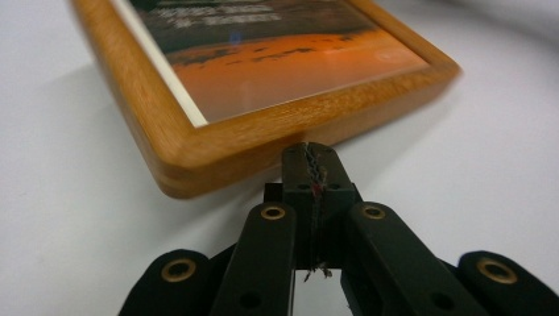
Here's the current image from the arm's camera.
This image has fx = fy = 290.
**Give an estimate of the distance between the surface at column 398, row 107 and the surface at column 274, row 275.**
approximately 5.1 inches

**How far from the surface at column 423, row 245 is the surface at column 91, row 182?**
approximately 5.7 inches

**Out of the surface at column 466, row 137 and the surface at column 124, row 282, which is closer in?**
the surface at column 124, row 282

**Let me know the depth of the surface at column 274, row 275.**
approximately 2.1 inches

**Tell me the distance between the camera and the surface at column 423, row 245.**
approximately 2.4 inches

